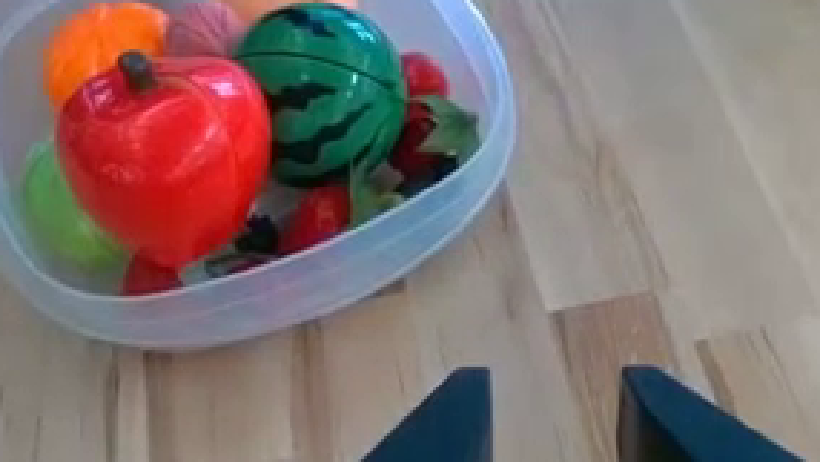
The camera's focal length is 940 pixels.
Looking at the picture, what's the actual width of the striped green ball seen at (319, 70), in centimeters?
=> 4.4 centimeters
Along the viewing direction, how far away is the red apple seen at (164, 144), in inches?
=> 9.8 inches
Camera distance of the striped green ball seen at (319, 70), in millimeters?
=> 283 millimeters
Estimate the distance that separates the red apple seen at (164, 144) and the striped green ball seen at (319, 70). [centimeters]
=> 5.6 centimeters
